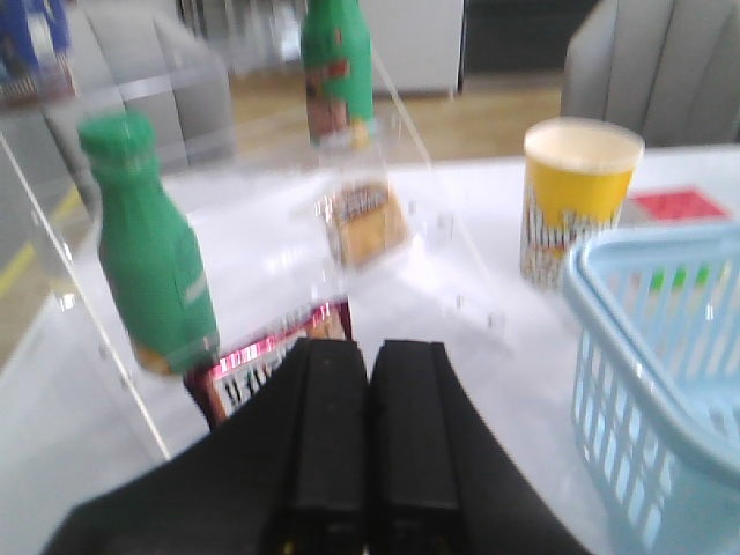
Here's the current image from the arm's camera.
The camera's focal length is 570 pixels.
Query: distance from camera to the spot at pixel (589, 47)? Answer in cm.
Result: Approx. 149.2cm.
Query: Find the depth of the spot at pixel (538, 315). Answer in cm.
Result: Approx. 63.5cm.
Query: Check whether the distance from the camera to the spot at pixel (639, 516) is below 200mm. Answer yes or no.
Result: No.
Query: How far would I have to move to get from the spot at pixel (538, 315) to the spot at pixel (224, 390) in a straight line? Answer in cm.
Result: Approx. 37.0cm.
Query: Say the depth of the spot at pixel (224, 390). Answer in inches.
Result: Approx. 16.1in.
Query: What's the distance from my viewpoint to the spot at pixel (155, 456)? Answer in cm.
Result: Approx. 50.1cm.
